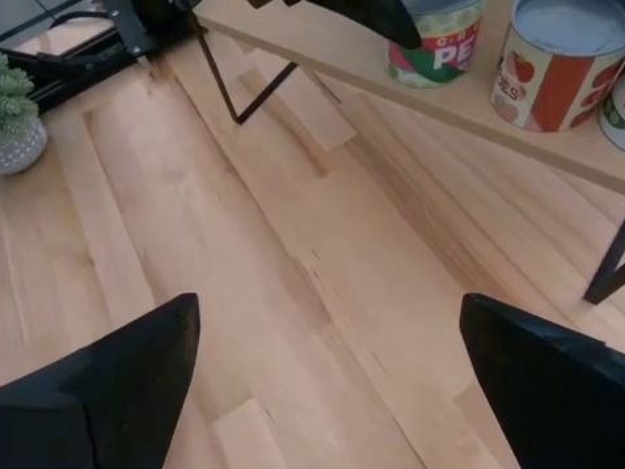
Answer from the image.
Would a gripper moving from the tall can seen at [426, 67] to the bare shelf plank seen at [307, 34] need to go leftward in the frame?
A: no
B: yes
B
Turn this photo upside down. Is the tall can seen at [426, 67] then to the left or right of the gripper?
A: right
B: left
B
